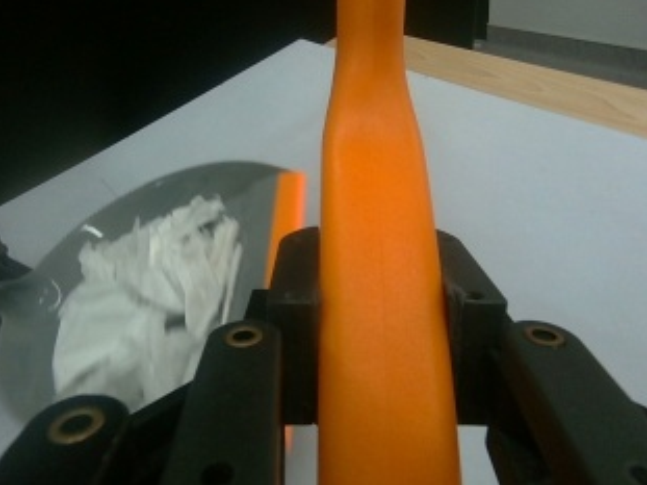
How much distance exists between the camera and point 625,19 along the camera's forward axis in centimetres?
145.8

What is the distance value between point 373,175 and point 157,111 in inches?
19.29

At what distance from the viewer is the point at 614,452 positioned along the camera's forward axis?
0.157ft

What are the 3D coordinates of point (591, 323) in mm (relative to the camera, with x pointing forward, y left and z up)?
(240, -144, -43)

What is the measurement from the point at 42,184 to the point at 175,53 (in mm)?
204

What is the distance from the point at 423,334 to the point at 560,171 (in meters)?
0.293

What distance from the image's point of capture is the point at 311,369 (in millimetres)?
79

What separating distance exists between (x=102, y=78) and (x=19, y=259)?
216mm

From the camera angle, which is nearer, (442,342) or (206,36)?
(442,342)

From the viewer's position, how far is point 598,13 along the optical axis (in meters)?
1.502

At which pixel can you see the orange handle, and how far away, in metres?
[385,302], 0.081 metres

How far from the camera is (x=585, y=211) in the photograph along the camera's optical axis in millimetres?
292

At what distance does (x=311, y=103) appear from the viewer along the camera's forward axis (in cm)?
44.3

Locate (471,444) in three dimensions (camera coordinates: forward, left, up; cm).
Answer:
(19.4, -6.3, -8.7)

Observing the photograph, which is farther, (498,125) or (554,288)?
(498,125)

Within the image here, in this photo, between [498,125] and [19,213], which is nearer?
[498,125]

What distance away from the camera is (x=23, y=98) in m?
0.432

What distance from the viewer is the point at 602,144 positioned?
331 millimetres
